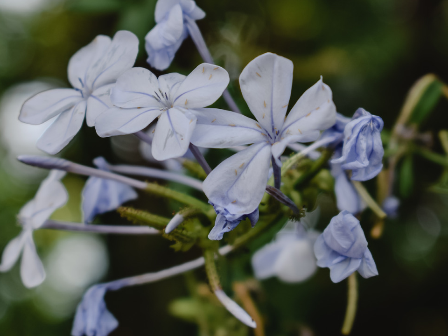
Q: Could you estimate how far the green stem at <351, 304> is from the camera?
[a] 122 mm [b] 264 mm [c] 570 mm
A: a
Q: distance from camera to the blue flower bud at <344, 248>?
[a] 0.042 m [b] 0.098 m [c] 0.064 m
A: b
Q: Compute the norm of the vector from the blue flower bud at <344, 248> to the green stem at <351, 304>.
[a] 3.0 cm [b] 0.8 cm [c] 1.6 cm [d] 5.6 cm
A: a
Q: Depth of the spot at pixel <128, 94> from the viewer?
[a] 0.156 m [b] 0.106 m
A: b
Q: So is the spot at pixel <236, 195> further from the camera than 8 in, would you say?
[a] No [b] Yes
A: a
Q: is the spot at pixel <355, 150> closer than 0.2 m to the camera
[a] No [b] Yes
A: b
